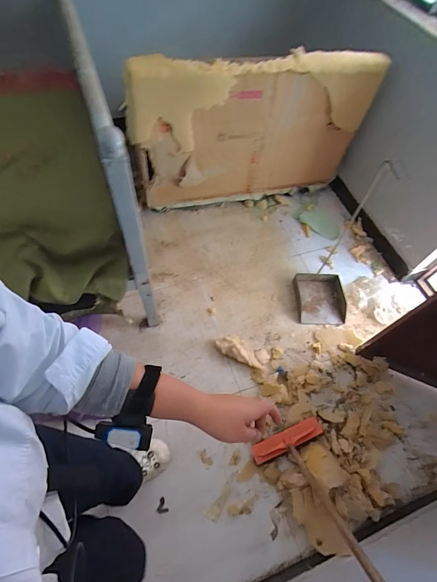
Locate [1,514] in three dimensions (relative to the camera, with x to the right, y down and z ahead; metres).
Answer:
(-0.144, 0.148, 0.203)

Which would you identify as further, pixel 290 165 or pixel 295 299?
pixel 290 165

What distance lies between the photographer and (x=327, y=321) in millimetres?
1439

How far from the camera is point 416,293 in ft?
5.206

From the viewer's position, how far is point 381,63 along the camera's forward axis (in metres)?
1.349

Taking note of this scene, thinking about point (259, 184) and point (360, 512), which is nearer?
point (360, 512)

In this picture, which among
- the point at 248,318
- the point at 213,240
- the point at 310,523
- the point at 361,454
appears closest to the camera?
the point at 310,523

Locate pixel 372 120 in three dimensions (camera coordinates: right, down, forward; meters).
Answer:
(0.757, -0.837, 1.499)

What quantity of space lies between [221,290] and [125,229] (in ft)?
2.235

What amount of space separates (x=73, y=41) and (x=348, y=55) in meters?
1.120

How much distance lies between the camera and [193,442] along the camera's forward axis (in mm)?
1142

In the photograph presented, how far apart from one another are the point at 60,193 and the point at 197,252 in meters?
0.643

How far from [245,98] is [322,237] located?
0.793 meters

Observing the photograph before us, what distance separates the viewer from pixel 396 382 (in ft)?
4.251

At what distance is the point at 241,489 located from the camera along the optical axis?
1.086 m

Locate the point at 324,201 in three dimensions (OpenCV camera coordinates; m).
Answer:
(0.631, -0.531, 1.810)

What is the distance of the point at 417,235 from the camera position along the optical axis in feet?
4.791

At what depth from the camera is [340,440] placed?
116.0 centimetres

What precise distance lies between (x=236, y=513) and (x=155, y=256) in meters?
1.117

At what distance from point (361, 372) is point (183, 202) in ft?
3.855

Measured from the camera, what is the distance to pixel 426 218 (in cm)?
142.2

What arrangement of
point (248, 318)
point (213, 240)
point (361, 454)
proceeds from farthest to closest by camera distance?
point (213, 240), point (248, 318), point (361, 454)
